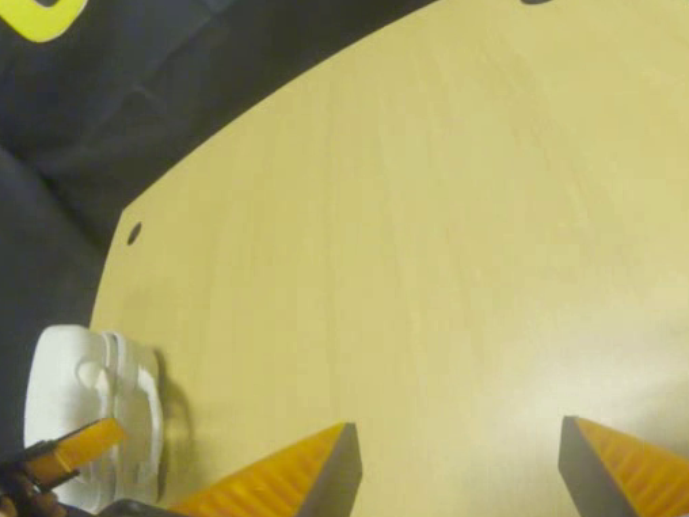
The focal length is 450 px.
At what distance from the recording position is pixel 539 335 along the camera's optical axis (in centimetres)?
25.2

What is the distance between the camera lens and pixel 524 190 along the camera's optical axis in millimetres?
307

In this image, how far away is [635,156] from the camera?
0.837 ft

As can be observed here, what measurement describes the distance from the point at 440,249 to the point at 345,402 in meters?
0.157

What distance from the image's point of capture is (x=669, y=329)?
0.196 m

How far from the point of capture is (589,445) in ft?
0.360

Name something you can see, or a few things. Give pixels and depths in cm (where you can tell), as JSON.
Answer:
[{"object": "suitcase", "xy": [86, 390]}, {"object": "table", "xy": [530, 206], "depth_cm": 29.7}]

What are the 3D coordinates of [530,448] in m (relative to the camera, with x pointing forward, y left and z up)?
(0.222, -0.105, -0.132)

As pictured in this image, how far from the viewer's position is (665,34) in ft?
0.900

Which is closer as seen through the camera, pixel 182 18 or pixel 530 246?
pixel 530 246

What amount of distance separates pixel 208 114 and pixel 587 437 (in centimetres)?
99.7

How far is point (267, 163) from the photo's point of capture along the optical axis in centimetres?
58.7

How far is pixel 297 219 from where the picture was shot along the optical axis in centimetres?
47.8

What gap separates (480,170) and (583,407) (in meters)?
0.230

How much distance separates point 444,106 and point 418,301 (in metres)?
0.237

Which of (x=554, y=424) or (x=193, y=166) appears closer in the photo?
(x=554, y=424)

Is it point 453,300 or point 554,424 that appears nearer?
point 554,424

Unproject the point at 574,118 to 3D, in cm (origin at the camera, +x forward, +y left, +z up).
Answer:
(30.5, -18.4, 13.3)
